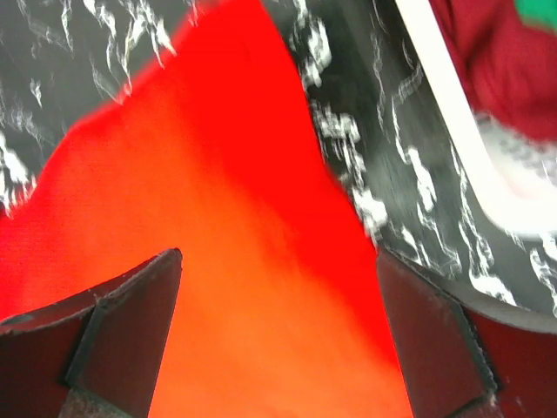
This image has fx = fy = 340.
| distant one of the spot at column 29, row 170, the spot at column 409, row 104 | The spot at column 29, row 170 |
| range delta the spot at column 104, row 267 minus the spot at column 311, row 143 | 6.3 centimetres |
| the spot at column 117, row 343 distance from lens | 9.2 centimetres |
| the spot at column 204, row 246 distance from lens | 34.7 centimetres |
| estimated depth of the spot at column 383, row 244 | 32.8 centimetres |
